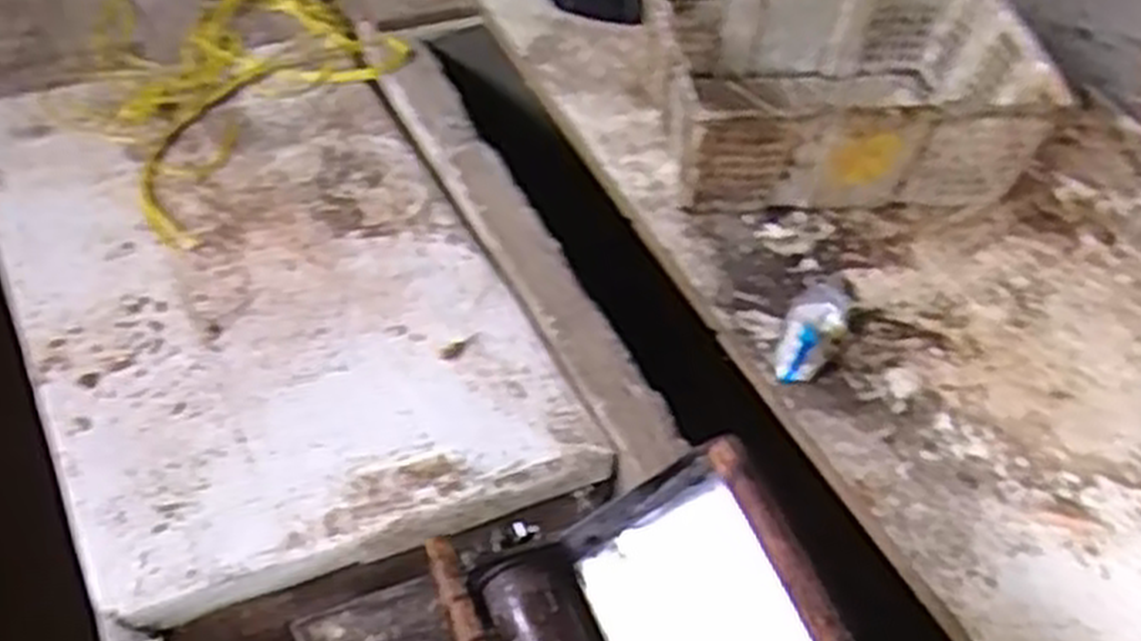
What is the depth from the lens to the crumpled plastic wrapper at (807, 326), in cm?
121.5
